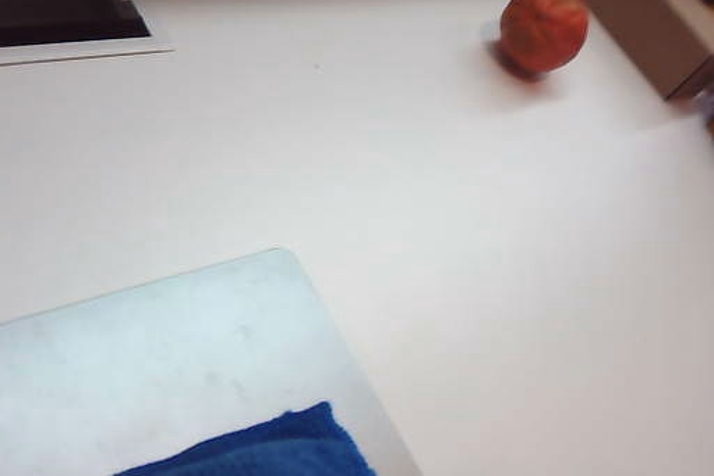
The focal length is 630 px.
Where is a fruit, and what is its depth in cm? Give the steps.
Pixel: (544, 18)
Opposite edges: (501, 28), (586, 28)
Size in pixels = 586 - 501 = 85 px
True size ≈ 7.3 cm
Depth = focal length * true size / size in pixels = 630 * 7.3 / 85 = 54.1 cm
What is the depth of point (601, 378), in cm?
45.4
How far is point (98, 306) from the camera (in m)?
0.323
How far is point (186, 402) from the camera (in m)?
0.316
